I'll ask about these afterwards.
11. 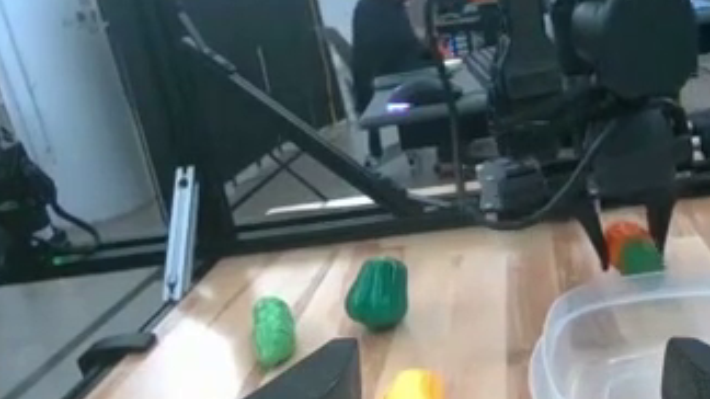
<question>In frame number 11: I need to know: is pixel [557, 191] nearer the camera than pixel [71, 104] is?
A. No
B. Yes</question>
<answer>B</answer>
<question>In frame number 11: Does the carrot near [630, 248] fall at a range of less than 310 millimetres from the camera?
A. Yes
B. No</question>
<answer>B</answer>
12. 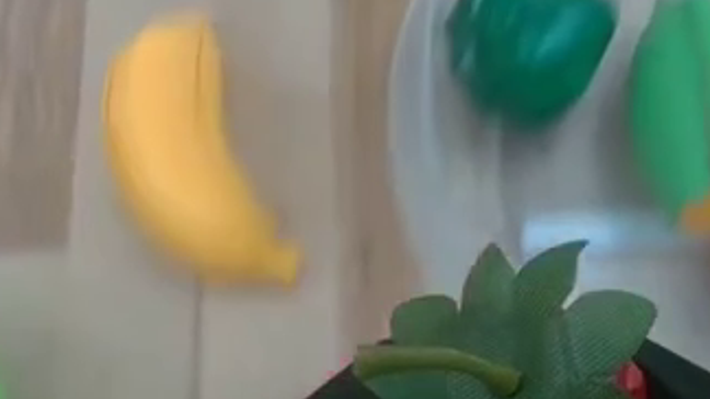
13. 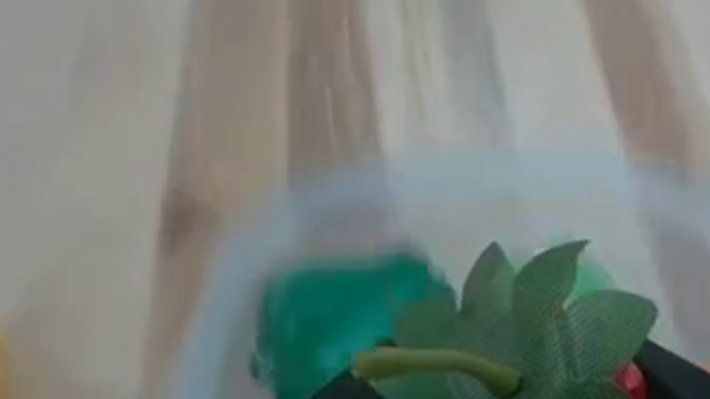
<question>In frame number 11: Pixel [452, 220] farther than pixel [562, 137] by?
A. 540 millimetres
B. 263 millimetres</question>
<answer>B</answer>
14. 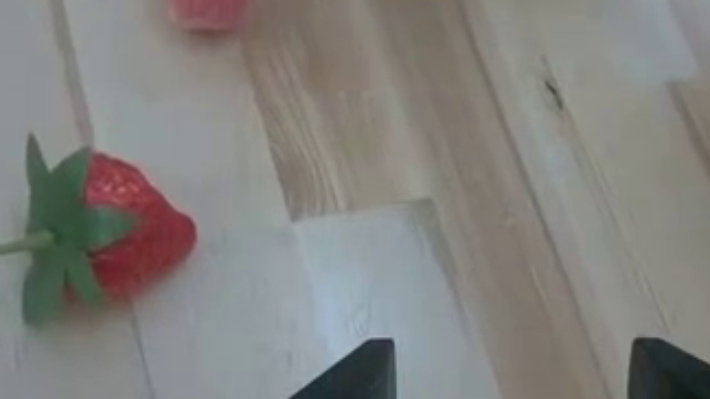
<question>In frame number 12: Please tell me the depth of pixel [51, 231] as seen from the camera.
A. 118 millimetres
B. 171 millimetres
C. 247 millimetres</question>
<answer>C</answer>
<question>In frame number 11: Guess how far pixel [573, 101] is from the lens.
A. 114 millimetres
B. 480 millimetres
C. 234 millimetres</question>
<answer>B</answer>
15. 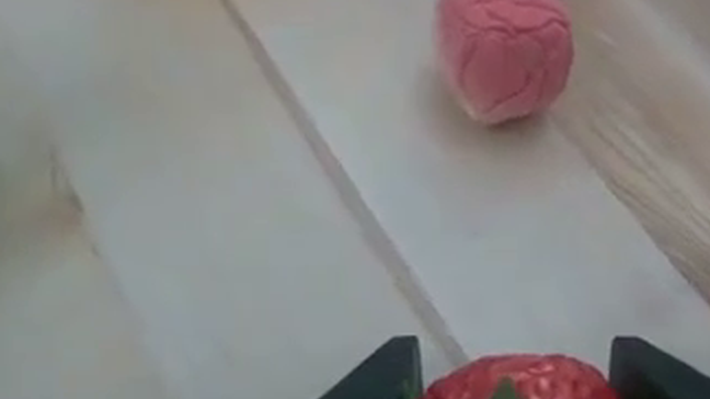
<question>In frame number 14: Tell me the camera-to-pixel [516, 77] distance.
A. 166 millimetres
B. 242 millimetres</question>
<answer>B</answer>
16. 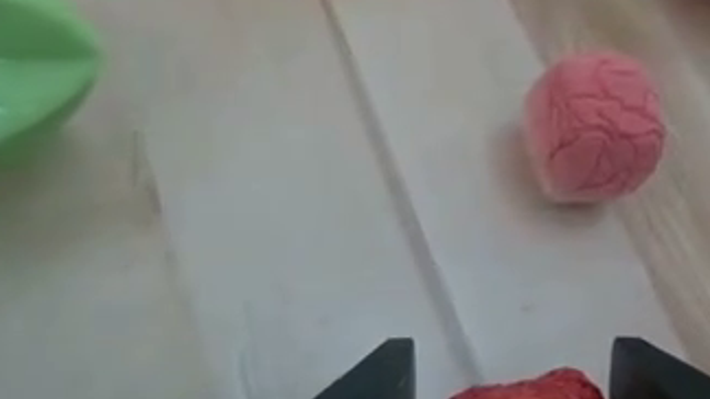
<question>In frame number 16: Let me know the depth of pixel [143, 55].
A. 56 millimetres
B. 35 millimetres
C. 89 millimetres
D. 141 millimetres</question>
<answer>D</answer>
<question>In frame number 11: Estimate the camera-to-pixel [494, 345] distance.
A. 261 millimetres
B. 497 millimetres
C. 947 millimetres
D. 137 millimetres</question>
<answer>B</answer>
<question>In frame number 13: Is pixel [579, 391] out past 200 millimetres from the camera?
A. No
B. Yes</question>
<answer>A</answer>
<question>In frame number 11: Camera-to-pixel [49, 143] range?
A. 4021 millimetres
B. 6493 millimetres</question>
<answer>A</answer>
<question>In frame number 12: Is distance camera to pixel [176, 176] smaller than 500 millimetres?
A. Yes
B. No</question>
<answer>A</answer>
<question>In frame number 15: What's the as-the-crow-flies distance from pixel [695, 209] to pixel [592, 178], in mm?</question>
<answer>21 millimetres</answer>
